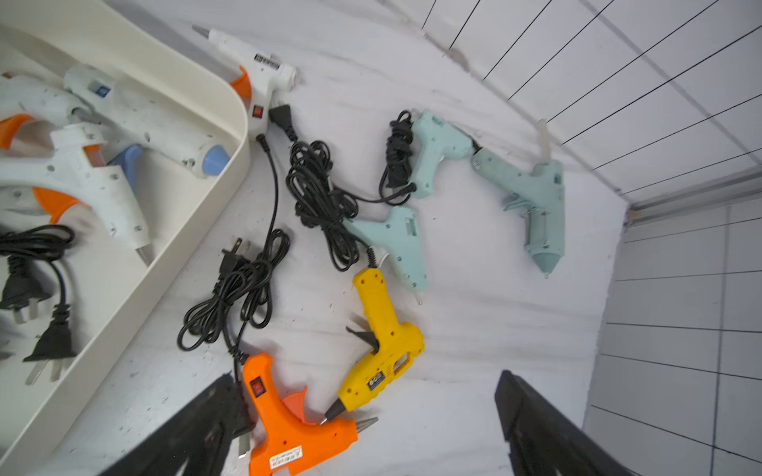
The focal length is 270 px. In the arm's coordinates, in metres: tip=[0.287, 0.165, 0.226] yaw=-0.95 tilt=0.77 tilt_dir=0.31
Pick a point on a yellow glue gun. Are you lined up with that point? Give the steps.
Yellow glue gun: at (395, 339)
Going straight down, the gripper lands at: (317, 337)
Gap right in the image ≈ 0.081 m
Gap up in the image ≈ -0.002 m
Image right, in the arm's axes = (cos(yaw), sin(yaw)) = (cos(-0.95), sin(-0.95)) = (0.582, -0.813)
Image up, in the arm's axes = (-sin(yaw), cos(yaw)) = (0.813, 0.582)
Move = gap right × image right + gap up × image up = 0.081 × (0.582, -0.813) + (-0.002) × (0.813, 0.582) = (0.046, -0.067) m
Goal = tip + move = (0.287, 0.165) + (0.046, -0.067) = (0.333, 0.098) m
Distance to move = √(0.046² + (-0.067)²) = 0.081 m
Lined up (within 0.02 m)? 0.081 ≥ 0.02, so no
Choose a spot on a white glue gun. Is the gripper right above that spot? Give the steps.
White glue gun: at (268, 75)
Going straight down, the gripper lands at: (317, 337)
Gap right in the image ≈ -0.079 m
Gap up in the image ≈ 0.294 m
Image right, in the arm's axes = (cos(yaw), sin(yaw)) = (cos(-0.95), sin(-0.95)) = (0.582, -0.813)
Image up, in the arm's axes = (-sin(yaw), cos(yaw)) = (0.813, 0.582)
Move = gap right × image right + gap up × image up = -0.079 × (0.582, -0.813) + 0.294 × (0.813, 0.582) = (0.193, 0.235) m
Goal = tip + move = (0.287, 0.165) + (0.193, 0.235) = (0.480, 0.400) m
Distance to move = √(0.193² + 0.235²) = 0.304 m
Lined up (within 0.02 m)? 0.304 ≥ 0.02, so no
